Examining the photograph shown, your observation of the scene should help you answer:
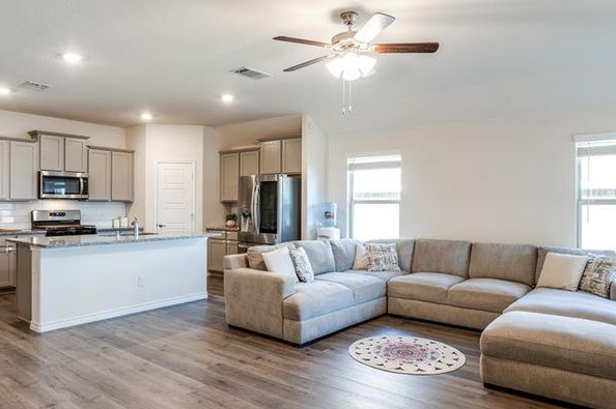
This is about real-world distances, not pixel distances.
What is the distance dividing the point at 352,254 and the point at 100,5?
3.97m

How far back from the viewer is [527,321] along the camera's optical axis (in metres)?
3.19

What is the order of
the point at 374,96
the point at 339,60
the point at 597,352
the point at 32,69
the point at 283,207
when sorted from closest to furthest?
1. the point at 597,352
2. the point at 339,60
3. the point at 32,69
4. the point at 374,96
5. the point at 283,207

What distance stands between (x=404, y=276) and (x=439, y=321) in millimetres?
687

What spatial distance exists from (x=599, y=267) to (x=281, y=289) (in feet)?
10.2

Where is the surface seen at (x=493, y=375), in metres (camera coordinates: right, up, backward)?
(1.29, -1.20, -3.12)

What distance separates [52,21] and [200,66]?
1.43 m

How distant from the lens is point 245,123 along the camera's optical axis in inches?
289

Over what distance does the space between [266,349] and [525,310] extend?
224 cm

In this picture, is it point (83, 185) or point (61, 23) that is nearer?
point (61, 23)

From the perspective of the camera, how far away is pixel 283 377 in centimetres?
328

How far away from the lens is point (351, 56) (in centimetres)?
326

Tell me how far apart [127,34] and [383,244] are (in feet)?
12.6

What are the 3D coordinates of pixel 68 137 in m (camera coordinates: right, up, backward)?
(-3.79, 1.06, -6.96)

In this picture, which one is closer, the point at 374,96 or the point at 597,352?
the point at 597,352

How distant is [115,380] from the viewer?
3.15 m

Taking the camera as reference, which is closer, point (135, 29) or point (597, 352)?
point (597, 352)

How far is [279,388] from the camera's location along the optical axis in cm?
308

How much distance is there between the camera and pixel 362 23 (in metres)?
3.37

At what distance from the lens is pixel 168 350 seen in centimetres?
381

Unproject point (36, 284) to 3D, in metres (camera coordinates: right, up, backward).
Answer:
(-2.71, -0.80, -4.31)

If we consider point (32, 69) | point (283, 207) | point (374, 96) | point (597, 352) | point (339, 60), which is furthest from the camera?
point (283, 207)

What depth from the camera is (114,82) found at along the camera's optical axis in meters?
5.02
